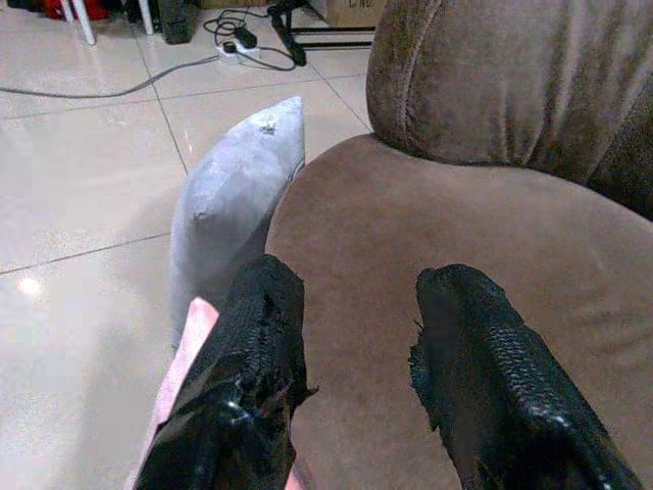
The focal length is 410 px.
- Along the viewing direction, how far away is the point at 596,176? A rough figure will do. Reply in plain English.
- The point at 596,176 appears at a camera distance of 21 inches.
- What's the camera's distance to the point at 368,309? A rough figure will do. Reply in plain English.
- Measured from the camera, the point at 368,309 is 14 inches away.
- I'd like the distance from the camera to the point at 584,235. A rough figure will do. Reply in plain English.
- The distance between the lens and the point at 584,235 is 18 inches.
